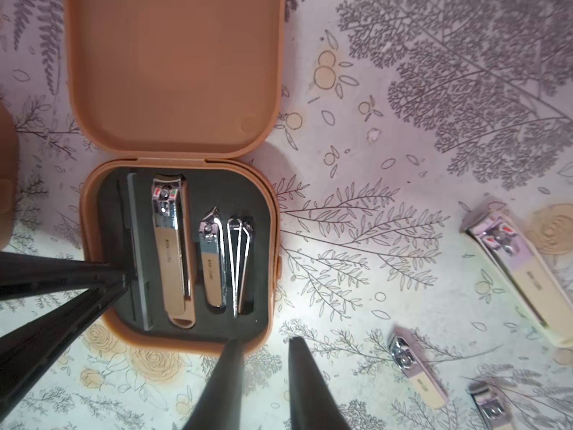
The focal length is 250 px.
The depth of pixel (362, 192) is 5.5 in.
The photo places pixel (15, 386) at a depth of 3.6 in.
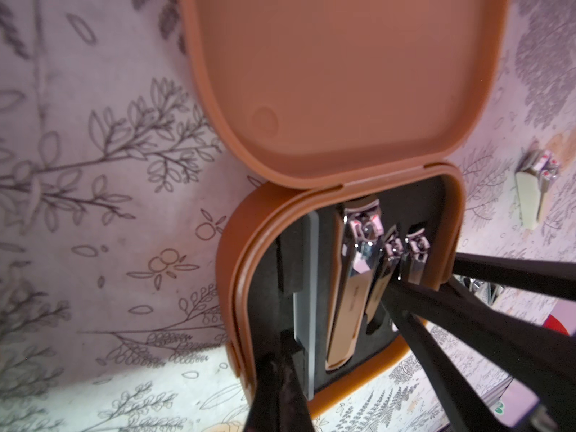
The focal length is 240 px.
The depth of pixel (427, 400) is 10.4 in.
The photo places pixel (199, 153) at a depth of 2.5 in.
